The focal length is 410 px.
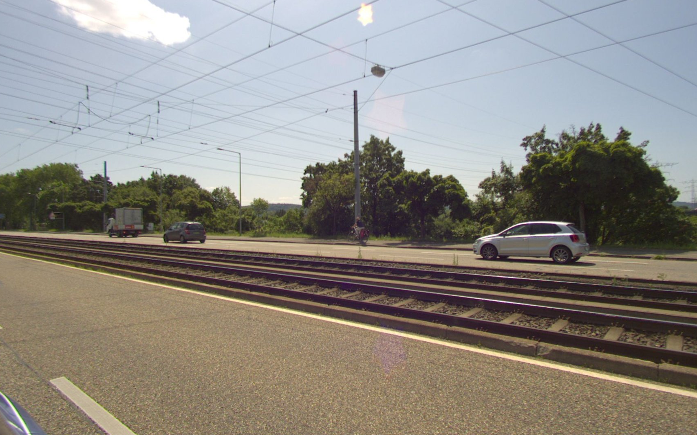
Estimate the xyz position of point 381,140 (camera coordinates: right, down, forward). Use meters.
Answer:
(3.11, -7.11, 38.65)

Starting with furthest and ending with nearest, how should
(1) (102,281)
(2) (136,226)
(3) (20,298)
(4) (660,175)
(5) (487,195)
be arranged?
(2) (136,226)
(5) (487,195)
(4) (660,175)
(1) (102,281)
(3) (20,298)

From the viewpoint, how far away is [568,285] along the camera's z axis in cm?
899

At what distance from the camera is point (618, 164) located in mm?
19236

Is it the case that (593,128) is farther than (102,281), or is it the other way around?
(593,128)

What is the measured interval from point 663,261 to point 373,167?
2203 cm

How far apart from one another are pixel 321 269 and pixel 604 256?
9.00 m

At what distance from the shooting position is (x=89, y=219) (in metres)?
68.3

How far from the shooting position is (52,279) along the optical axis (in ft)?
34.8

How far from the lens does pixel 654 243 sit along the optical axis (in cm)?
1914

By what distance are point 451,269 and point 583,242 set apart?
5162mm

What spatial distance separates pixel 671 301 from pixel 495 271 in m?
3.82

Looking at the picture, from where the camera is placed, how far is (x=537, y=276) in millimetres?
10018

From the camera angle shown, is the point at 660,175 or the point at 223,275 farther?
the point at 660,175

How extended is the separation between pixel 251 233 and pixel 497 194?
25414 mm

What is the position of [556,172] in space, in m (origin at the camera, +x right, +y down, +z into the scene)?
(10.54, -2.21, 20.84)

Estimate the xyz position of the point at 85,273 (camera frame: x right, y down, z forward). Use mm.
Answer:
(-7564, 1574, 11548)

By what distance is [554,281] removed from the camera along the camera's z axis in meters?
9.23

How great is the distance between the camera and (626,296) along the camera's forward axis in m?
8.10

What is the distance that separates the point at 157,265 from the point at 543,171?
18.6m

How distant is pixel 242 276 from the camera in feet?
37.8

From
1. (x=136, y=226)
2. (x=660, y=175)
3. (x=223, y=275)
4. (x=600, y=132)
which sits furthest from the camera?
(x=136, y=226)

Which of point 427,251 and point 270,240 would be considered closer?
point 427,251
